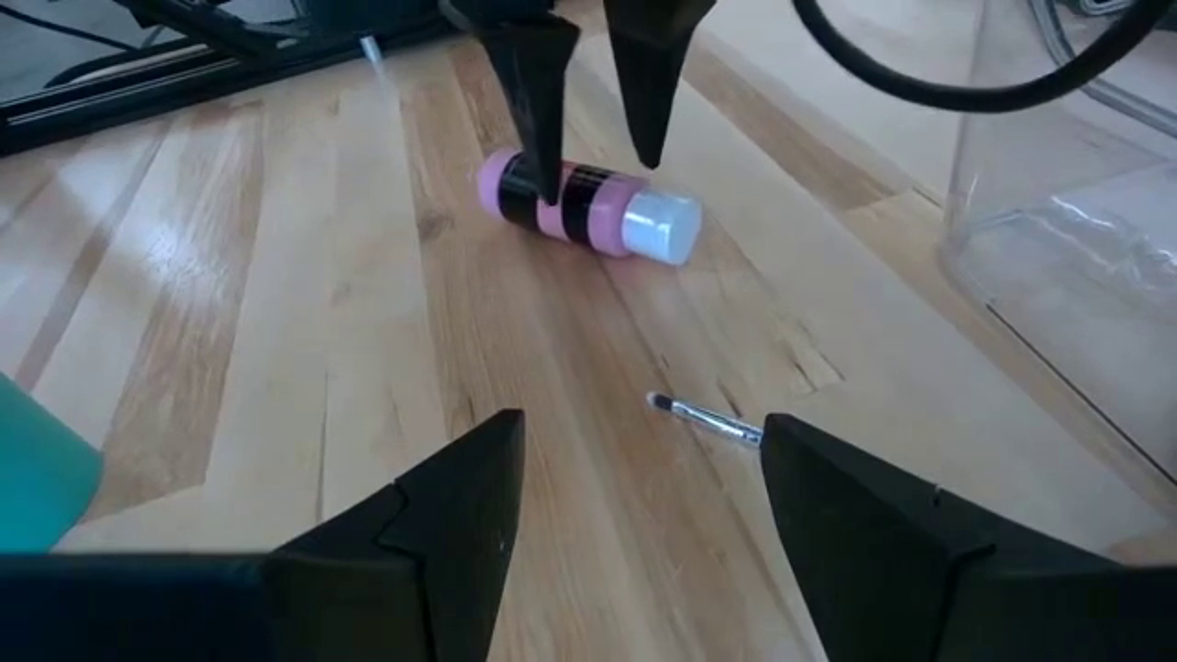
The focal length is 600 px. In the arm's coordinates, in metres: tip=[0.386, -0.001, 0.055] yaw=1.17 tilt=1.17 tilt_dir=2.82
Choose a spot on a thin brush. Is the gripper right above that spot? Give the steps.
Thin brush: at (708, 423)
Going straight down, the gripper lands at: (678, 590)
Offset right in the image ≈ 0.015 m
Offset up in the image ≈ 0.052 m
Image right, in the arm's axes = (cos(yaw), sin(yaw)) = (cos(1.17), sin(1.17)) = (0.390, 0.921)
Image up, in the arm's axes = (-sin(yaw), cos(yaw)) = (-0.921, 0.390)
Move = offset right × image right + offset up × image up = 0.015 × (0.390, 0.921) + 0.052 × (-0.921, 0.390) = (-0.042, 0.034) m
Goal = tip + move = (0.386, -0.001) + (-0.042, 0.034) = (0.344, 0.033) m
Distance to move = √((-0.042)² + 0.034²) = 0.054 m
Lined up (within 0.02 m)? 0.054 ≥ 0.02, so no
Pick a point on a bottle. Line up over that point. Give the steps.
Bottle: at (587, 203)
Going straight down, the gripper lands at: (678, 590)
Offset right in the image ≈ -0.018 m
Offset up in the image ≈ 0.141 m
Image right, in the arm's axes = (cos(yaw), sin(yaw)) = (cos(1.17), sin(1.17)) = (0.390, 0.921)
Image up, in the arm's axes = (-sin(yaw), cos(yaw)) = (-0.921, 0.390)
Move = offset right × image right + offset up × image up = -0.018 × (0.390, 0.921) + 0.141 × (-0.921, 0.390) = (-0.137, 0.038) m
Goal = tip + move = (0.386, -0.001) + (-0.137, 0.038) = (0.249, 0.037) m
Distance to move = √((-0.137)² + 0.038²) = 0.142 m
Lined up already (within 0.02 m)? 0.142 ≥ 0.02, so no
